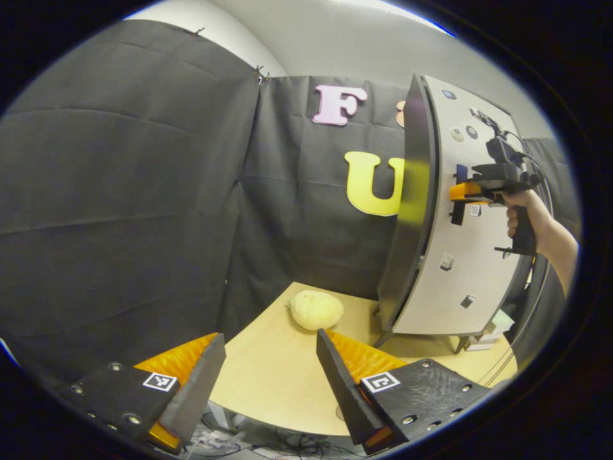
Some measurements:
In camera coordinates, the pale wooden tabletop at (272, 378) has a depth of forty-three centimetres.
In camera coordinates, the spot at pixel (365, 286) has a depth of one hundred nine centimetres.
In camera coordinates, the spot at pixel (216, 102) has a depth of seventy-eight centimetres.
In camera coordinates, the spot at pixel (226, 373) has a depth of forty-one centimetres.
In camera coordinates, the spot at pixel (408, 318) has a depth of fifty-one centimetres.
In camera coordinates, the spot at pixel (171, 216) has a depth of seventy-two centimetres.
